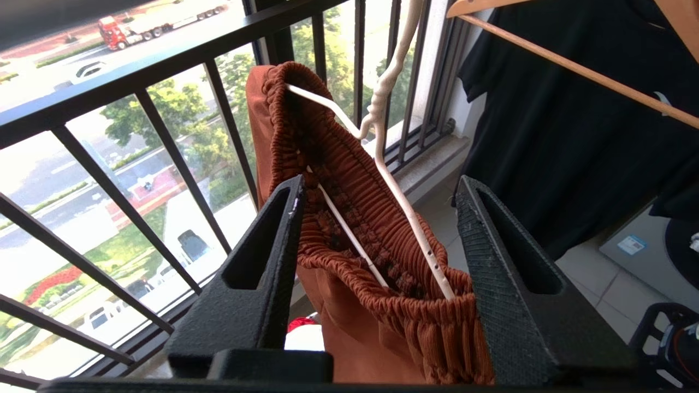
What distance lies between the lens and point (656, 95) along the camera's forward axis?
554mm

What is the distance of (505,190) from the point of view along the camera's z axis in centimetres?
86.7

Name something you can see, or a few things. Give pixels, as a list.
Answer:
- waistband (350, 164)
